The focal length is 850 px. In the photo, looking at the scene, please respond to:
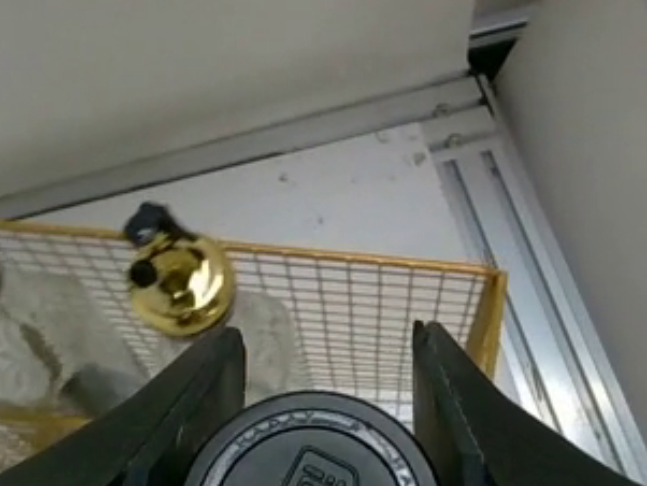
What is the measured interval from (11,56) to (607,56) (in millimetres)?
390

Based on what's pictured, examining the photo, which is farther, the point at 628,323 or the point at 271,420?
the point at 628,323

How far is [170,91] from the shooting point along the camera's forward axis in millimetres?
612

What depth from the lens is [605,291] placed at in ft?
1.960

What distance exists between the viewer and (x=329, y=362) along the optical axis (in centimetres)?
53.3

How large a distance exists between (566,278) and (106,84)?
0.357 metres

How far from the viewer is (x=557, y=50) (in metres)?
0.623

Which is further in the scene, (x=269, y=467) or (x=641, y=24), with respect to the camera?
(x=641, y=24)

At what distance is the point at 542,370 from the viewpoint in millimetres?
587

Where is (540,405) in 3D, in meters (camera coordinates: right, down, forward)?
(0.149, 0.111, 0.578)

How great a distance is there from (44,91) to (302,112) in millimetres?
196

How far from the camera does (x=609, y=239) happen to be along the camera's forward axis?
0.586 m

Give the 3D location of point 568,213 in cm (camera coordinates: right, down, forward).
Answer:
(18.4, -2.2, 63.2)

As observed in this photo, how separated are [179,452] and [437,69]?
60.9 centimetres

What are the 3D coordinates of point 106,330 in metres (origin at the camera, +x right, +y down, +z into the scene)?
(-0.094, 0.038, 0.374)

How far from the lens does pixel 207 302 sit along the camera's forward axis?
27.7 centimetres

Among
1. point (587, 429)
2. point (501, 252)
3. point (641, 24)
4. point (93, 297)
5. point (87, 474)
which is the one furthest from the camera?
point (501, 252)

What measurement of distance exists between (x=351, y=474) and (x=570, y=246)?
1.845ft

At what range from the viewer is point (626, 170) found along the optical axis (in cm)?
55.7

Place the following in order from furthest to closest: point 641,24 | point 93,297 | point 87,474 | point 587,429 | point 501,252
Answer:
point 501,252, point 587,429, point 641,24, point 93,297, point 87,474

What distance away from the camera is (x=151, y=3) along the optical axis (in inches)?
21.11

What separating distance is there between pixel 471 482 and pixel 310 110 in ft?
1.995

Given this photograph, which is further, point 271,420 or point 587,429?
point 587,429
